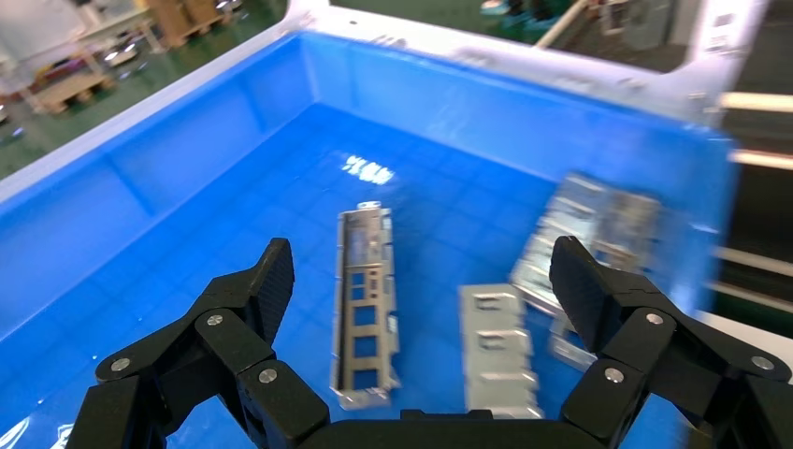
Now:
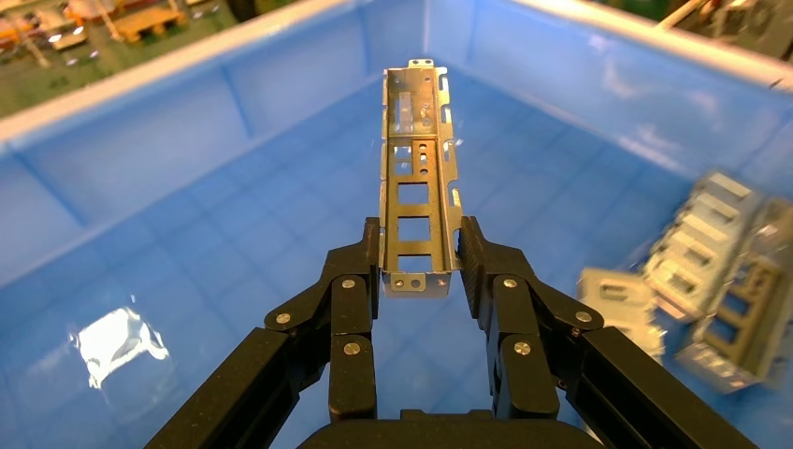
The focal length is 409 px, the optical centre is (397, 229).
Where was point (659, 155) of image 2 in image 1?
[530, 166]
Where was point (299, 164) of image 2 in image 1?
[206, 230]
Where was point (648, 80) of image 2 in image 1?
[502, 105]
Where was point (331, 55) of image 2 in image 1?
[223, 122]
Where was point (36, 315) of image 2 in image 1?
out of view
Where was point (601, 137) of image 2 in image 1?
[482, 157]
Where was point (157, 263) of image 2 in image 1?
[71, 356]
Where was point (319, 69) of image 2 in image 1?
[213, 137]
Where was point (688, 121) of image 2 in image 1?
[542, 134]
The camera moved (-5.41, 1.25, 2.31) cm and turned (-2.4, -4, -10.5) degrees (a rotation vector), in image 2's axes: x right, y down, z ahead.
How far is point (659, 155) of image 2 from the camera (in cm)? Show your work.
Same point in image 1: (530, 166)
Lens distortion: small
Corrected for the turn = (530, 166) rotated by (2.4, 4, 10.5) degrees = (574, 175)
Disparity in x = 574 - 659 = -85 px
Pixels from centre = 574 - 397 = 177 px
Depth = (focal length * move right - pixels from centre * move ahead) / disparity = (409 * (-5.41) - 177 * 2.31) / (-85) = (-2212.69 - 408.87) / (-85) = -2621.56 / (-85) = 30.8 cm
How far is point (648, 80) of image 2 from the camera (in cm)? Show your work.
Same point in image 1: (502, 105)
Lens distortion: small
Corrected for the turn = (502, 105) rotated by (2.4, 4, 10.5) degrees = (558, 108)
Disparity in x = 558 - 648 = -90 px
Pixels from centre = 558 - 397 = 161 px
Depth = (focal length * move right - pixels from centre * move ahead) / disparity = (409 * (-5.41) - 161 * 2.31) / (-90) = (-2212.69 - 371.91) / (-90) = -2584.6 / (-90) = 28.7 cm
